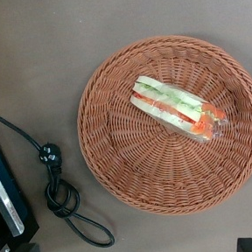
How far into the scene is pixel column 72, row 249, counting from the camera? Answer in cm.
68.9cm.
Compute the norm of the vector from pixel column 85, row 237 to pixel column 100, row 86. Answer in cm.
30.5cm.
Depth reading at the sandwich near column 176, row 107? Answer in cm.
46.8cm.
Is pixel column 85, row 237 located more distant from the camera compared to pixel column 100, row 86?
Yes.
Looking at this photo, is pixel column 1, row 141 farther from the camera than pixel column 233, row 58?
Yes.
If I'm looking through this camera, how far away is the round reddish-brown wicker basket near column 113, row 167? Answer in cm.
58.8cm.
Which of these is closer to the viewer: pixel column 244, row 156 or pixel column 61, row 166?
Pixel column 244, row 156.
